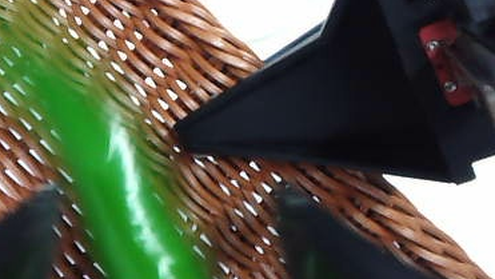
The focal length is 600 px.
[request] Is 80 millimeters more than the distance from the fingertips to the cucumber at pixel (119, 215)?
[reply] no
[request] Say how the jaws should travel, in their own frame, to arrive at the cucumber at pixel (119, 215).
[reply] left 18 millimeters, then down 59 millimeters, then forward 86 millimeters
